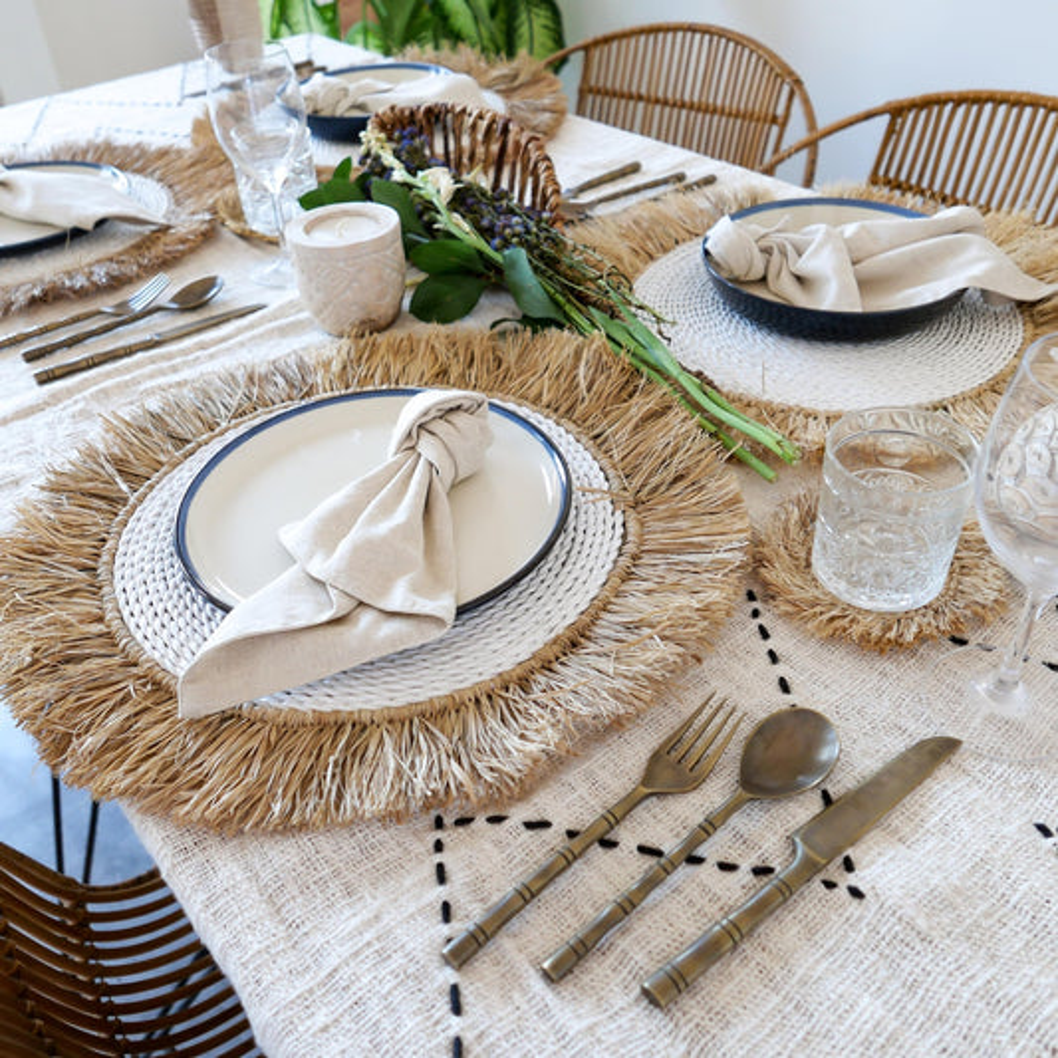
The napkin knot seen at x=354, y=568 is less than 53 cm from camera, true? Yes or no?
No
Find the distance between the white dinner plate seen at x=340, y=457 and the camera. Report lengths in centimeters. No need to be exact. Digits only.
112
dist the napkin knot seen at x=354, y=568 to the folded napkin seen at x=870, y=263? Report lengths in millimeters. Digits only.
593
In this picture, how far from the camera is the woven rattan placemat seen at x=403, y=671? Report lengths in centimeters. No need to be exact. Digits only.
94
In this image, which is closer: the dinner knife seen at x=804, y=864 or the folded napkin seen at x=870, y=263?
dinner knife
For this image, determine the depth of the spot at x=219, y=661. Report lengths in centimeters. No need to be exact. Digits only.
90
